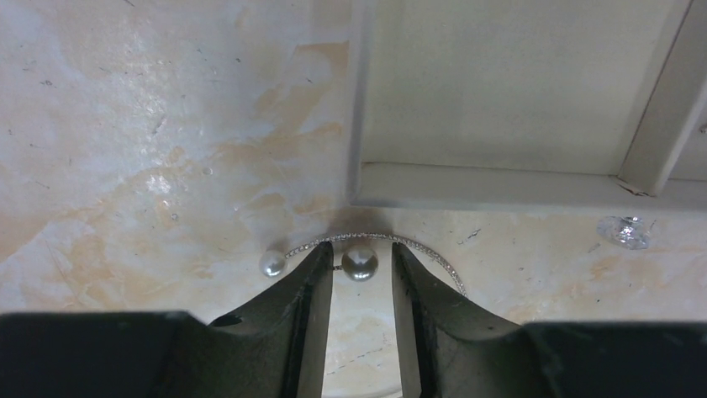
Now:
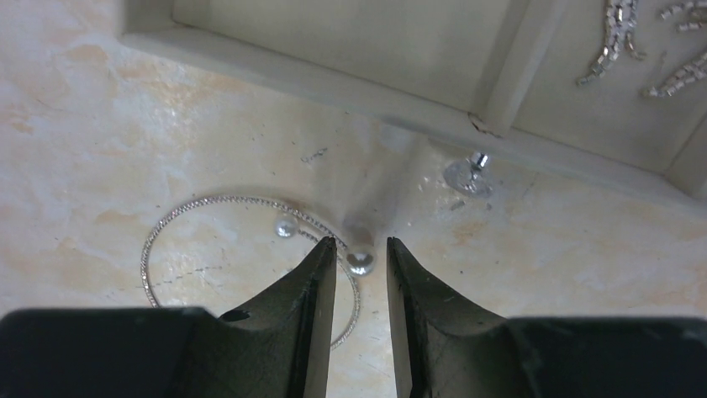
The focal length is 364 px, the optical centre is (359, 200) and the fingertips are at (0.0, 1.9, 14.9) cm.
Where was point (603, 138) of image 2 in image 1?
out of view
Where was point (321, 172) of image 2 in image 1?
[474, 249]
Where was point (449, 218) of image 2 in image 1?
[587, 259]
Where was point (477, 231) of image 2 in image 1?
[612, 264]
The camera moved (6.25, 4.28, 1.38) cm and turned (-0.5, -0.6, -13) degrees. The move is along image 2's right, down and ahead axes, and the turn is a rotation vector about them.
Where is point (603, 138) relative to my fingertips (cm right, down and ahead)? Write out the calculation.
Match in image 1: out of view, so can't triangulate
Depth ≈ 13.3 cm
Right of the camera = (x − centre x) × depth / focal length = (603 − 359) × 13.3 / 364 = 8.9 cm
Down from the camera = (y − centre y) × depth / focal length = (138 − 200) × 13.3 / 364 = -2.3 cm
Offset = (right, down, depth) − fingertips = (8.9, -2.3, 13.3) − (0.0, 1.9, 14.9) = (8.9, -4.2, -1.6) cm
Between the fingers? no
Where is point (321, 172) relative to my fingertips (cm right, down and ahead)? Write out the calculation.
Match in image 1: (474, 249)
Lens distortion: small
Corrected for the turn = (474, 249) rotated by (0.5, 0.6, 13) degrees = (464, 271)
Shift in x = 464 − 321 = 143 px
Pixels from centre = 464 − 359 = 105 px
Depth = (focal length × move right − pixels from centre × move ahead) / shift = (364 × 6.25 − 105 × 1.38) / 143 = (2275 − 144.9) / 143 = 2130.1 / 143 = 14.9 cm
Right of the camera = (x − centre x) × depth / focal length = (321 − 359) × 14.9 / 364 = -1.6 cm
Down from the camera = (y − centre y) × depth / focal length = (172 − 200) × 14.9 / 364 = -1.1 cm
Offset = (right, down, depth) − fingertips = (-1.6, -1.1, 14.9) − (0.0, 1.9, 14.9) = (-1.6, -3.0, 0.0) cm
Between the fingers? no
